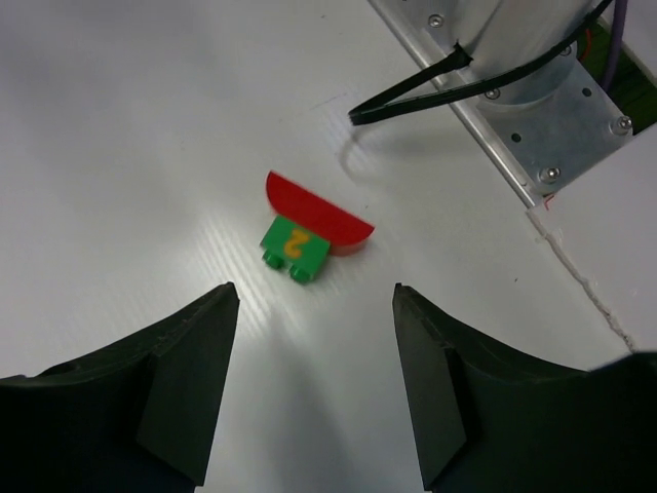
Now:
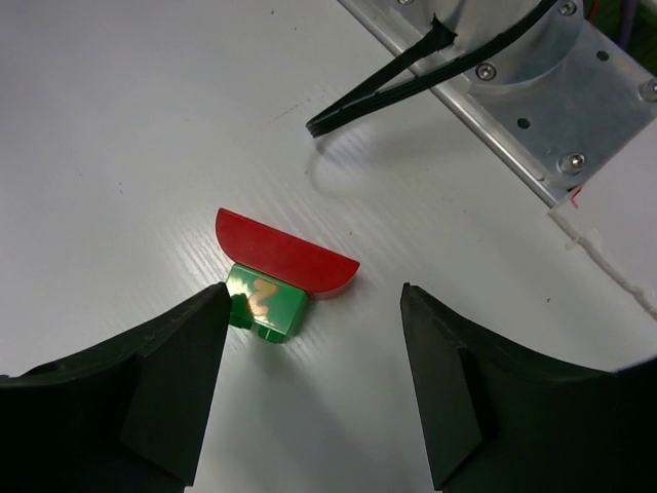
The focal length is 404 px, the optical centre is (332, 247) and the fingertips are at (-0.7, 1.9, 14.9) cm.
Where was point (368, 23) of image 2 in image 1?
[401, 36]
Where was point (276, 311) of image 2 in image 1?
[306, 255]
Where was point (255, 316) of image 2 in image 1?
[289, 257]
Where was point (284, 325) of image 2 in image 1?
[311, 267]
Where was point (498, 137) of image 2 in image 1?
[494, 146]
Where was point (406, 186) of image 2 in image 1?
[416, 176]
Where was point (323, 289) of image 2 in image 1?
[344, 243]
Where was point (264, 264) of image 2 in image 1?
[301, 218]
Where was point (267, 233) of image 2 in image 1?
[306, 195]
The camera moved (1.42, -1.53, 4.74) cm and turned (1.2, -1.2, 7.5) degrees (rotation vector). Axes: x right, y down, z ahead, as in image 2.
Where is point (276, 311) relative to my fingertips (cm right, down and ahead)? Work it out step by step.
Match in image 1: (306, 255)
Lens distortion: small
Without the rotation = (306, 255) rotated by (-1.2, 1.2, -7.5) degrees = (316, 266)
Disparity in y = 266 - 311 = -45 px
Pixels from centre = 266 - 247 = 19 px
Depth = (focal length * move down - pixels from centre * move ahead) / disparity = (404 * (-1.53) - 19 * 4.74) / (-45) = (-618.12 - 90.06) / (-45) = -708.18 / (-45) = 15.7 cm
Right of the camera = (x - centre x) * depth / focal length = (276 - 332) * 15.7 / 404 = -2.2 cm
Down from the camera = (y - centre y) * depth / focal length = (311 - 247) * 15.7 / 404 = 2.5 cm
From the fingertips = (right, down, depth) - fingertips = (-2.2, 2.5, 15.7) - (-0.7, 1.9, 14.9) = (-1.5, 0.6, 0.8) cm
Between the fingers? maybe
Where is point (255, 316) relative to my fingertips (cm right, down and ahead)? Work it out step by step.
Match in image 1: (289, 257)
Lens distortion: small
Without the rotation = (289, 257) rotated by (-1.2, 1.2, -7.5) degrees = (300, 270)
Disparity in y = 270 - 316 = -46 px
Pixels from centre = 270 - 247 = 23 px
Depth = (focal length * move down - pixels from centre * move ahead) / disparity = (404 * (-1.53) - 23 * 4.74) / (-46) = (-618.12 - 109.02) / (-46) = -727.14 / (-46) = 15.8 cm
Right of the camera = (x - centre x) * depth / focal length = (255 - 332) * 15.8 / 404 = -3.0 cm
Down from the camera = (y - centre y) * depth / focal length = (316 - 247) * 15.8 / 404 = 2.7 cm
From the fingertips = (right, down, depth) - fingertips = (-3.0, 2.7, 15.8) - (-0.7, 1.9, 14.9) = (-2.3, 0.8, 0.9) cm
Between the fingers? maybe
